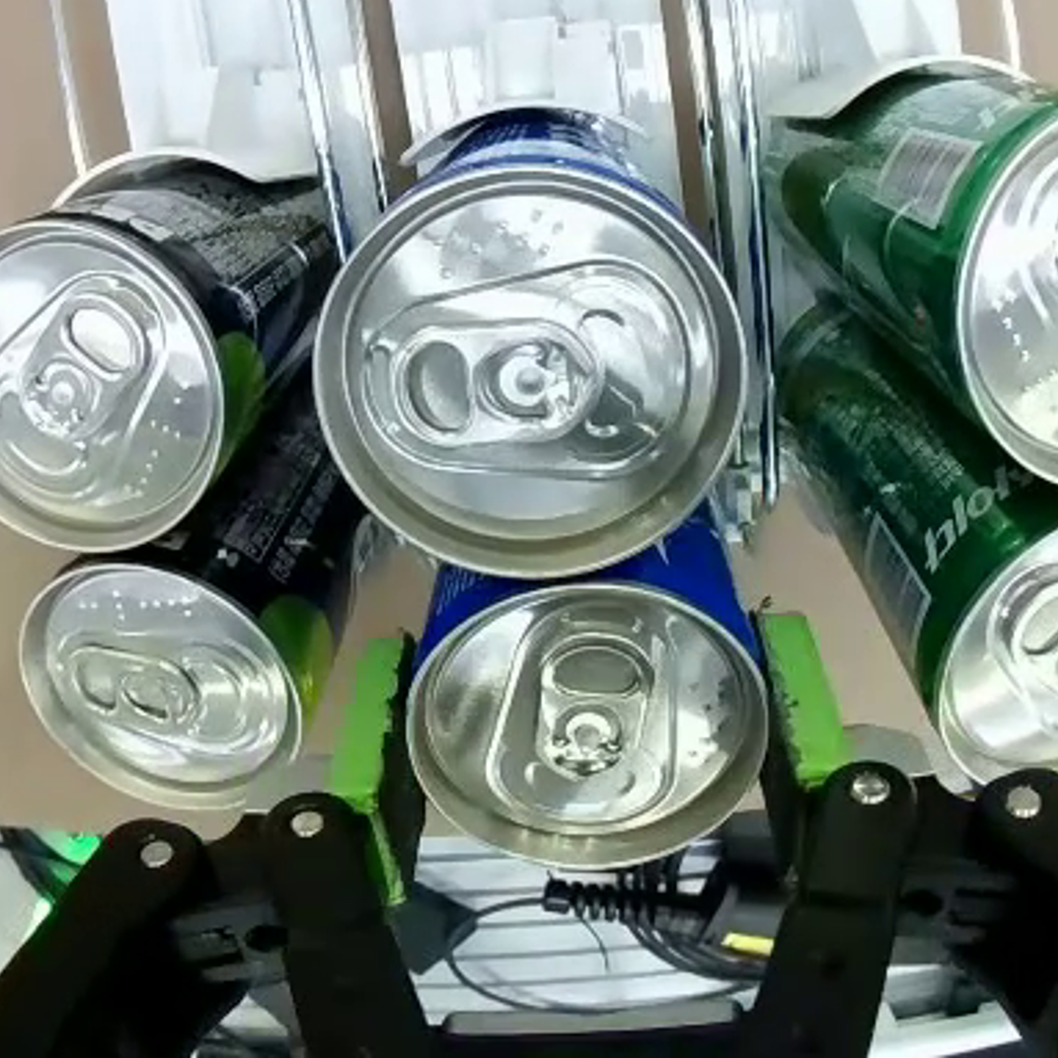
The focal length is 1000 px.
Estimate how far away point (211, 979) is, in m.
0.101
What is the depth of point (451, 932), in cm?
52.7
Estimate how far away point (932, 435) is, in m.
0.161
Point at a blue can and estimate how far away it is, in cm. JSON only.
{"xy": [587, 714], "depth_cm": 12.8}
